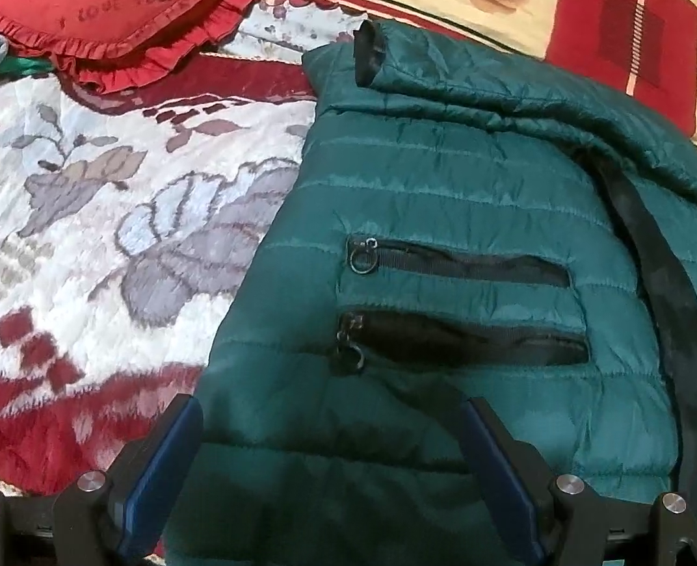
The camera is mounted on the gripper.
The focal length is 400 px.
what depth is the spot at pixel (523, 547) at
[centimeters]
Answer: The distance between the lens and the spot at pixel (523, 547) is 6.3 cm.
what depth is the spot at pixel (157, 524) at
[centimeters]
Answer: The distance between the lens and the spot at pixel (157, 524) is 6.9 cm.
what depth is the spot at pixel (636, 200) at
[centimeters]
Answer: The distance between the lens and the spot at pixel (636, 200) is 23.8 cm.
